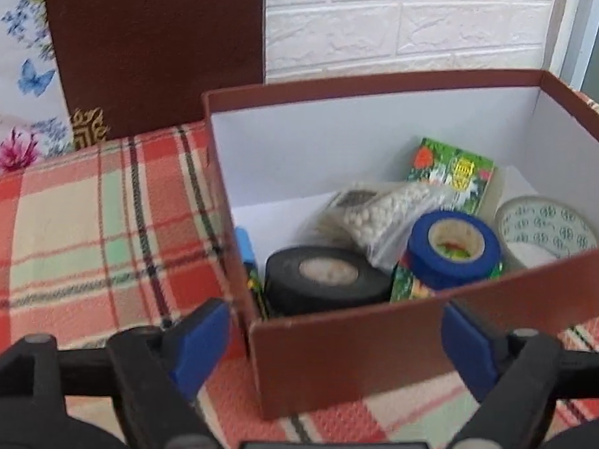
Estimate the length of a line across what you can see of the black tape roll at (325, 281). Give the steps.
Actual size ≈ 7.1 cm
Edge pixels: (264, 284), (384, 272)
Size in pixels = √((384 − 264)² + (284 − 272)²) = 121 px
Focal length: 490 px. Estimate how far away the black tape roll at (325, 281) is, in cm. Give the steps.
Depth = focal length × actual size ÷ size in pixels = 490 × 7.1 ÷ 121 = 28.8 cm
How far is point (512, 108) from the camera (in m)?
0.39
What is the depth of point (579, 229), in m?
0.33
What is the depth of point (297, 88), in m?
0.32
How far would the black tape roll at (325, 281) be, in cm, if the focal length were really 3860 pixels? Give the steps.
Depth = focal length × actual size ÷ size in pixels = 3860 × 7.1 ÷ 121 = 226.5 cm
